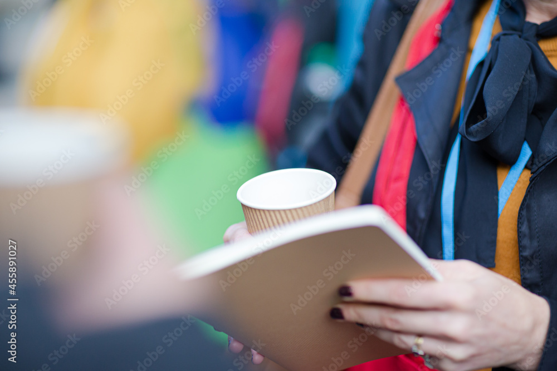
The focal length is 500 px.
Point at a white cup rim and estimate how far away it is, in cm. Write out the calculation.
Location: (288, 205)
Opposite edges: (236, 195), (335, 184)
Size in pixels = √((335 − 236)² + (195 − 184)²) = 100 px
Real size ≈ 7.7 cm
Depth = focal length × real size / size in pixels = 500 × 7.7 / 100 = 38.5 cm
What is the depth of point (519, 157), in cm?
46.4
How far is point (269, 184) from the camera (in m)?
0.422
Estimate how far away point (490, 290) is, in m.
0.355
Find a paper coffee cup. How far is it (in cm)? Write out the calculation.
Location: (286, 197)
Opposite edges: (242, 207), (336, 185)
Size in pixels = √((336 − 242)² + (207 − 185)²) = 97 px
Real size ≈ 7.9 cm
Depth = focal length × real size / size in pixels = 500 × 7.9 / 97 = 40.7 cm
